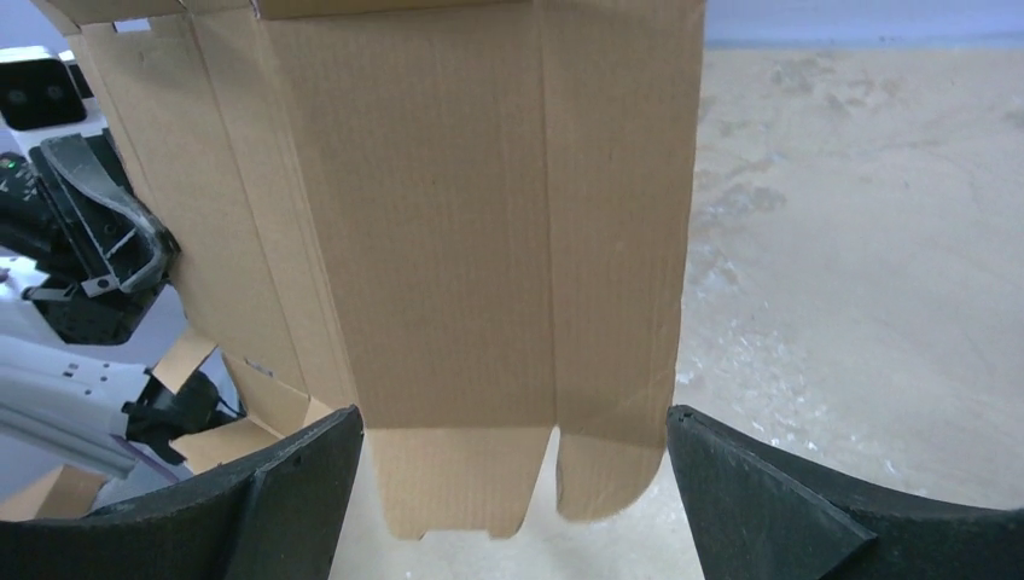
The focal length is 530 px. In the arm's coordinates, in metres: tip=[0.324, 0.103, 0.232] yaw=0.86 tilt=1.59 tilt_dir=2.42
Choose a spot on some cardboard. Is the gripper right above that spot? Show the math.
Cardboard: pixel (411, 169)
Going straight down, the gripper lands: below the picture
Gap right in the picture ≈ 0.001 m
Gap up in the picture ≈ 0.057 m
Picture right, in the arm's axes = (cos(yaw), sin(yaw)) = (cos(0.86), sin(0.86)) = (0.652, 0.758)
Picture up, in the arm's axes = (-sin(yaw), cos(yaw)) = (-0.758, 0.652)
Move = gap right × picture right + gap up × picture up = 0.001 × (0.652, 0.758) + 0.057 × (-0.758, 0.652) = (-0.043, 0.038) m
New position = tip + move = (0.324, 0.103) + (-0.043, 0.038) = (0.281, 0.141) m
Distance to move = √((-0.043)² + 0.038²) = 0.057 m
Lined up (within 0.02 m)? 0.057 ≥ 0.02, so no
